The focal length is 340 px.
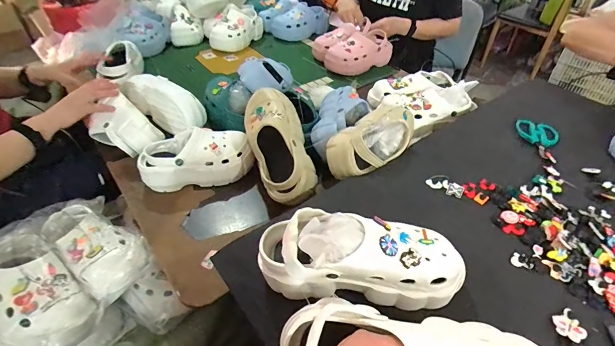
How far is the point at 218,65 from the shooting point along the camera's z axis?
1177 mm

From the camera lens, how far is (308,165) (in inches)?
26.79

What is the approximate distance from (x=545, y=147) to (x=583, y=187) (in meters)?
0.116

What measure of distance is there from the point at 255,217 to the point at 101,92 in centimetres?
46.7

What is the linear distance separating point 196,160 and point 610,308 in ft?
2.347

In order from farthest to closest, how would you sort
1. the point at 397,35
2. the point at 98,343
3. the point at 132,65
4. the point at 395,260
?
the point at 397,35
the point at 132,65
the point at 98,343
the point at 395,260

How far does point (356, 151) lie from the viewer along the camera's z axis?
0.654 m

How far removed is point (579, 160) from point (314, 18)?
1059 mm

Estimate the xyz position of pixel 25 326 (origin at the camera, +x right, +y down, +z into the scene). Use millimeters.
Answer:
(-430, 234, 521)

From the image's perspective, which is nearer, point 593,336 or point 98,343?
point 593,336

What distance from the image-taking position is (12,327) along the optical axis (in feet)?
1.716

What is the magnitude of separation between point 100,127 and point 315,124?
1.597ft

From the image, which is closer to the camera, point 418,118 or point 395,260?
point 395,260

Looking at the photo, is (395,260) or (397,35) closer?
(395,260)

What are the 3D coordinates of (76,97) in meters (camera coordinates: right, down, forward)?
(-0.506, -0.166, 0.749)

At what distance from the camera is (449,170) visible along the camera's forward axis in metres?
0.650

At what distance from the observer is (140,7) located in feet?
4.264

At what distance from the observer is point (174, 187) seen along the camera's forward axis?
73.4 centimetres

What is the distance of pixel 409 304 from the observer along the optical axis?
0.438m

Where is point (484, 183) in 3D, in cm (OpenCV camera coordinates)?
(32.5, 2.0, 62.7)

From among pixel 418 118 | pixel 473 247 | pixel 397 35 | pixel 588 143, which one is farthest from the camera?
pixel 397 35

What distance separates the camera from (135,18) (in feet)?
3.955

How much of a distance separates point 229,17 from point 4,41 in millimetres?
1092
